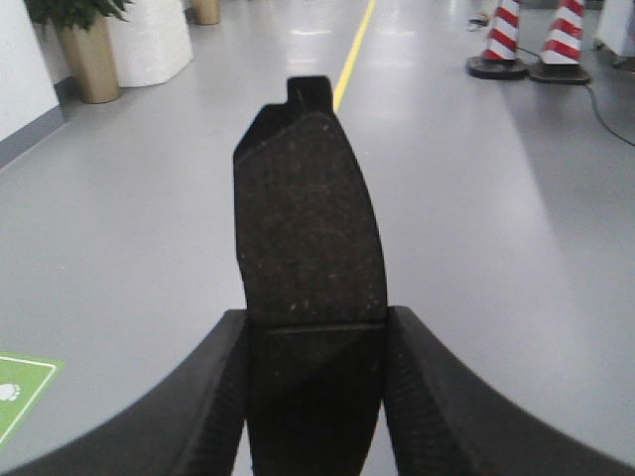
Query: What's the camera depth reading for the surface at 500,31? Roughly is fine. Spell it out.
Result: Three hundred twenty-five centimetres.
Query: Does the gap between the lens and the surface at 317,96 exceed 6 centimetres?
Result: Yes.
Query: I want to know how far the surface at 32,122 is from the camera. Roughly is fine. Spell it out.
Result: Two hundred fifty-seven centimetres.
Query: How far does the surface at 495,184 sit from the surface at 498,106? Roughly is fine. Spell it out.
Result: Ninety-six centimetres.
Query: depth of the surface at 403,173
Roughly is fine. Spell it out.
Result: Two hundred twenty-eight centimetres.
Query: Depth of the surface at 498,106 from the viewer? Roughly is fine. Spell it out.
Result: Two hundred ninety-three centimetres.
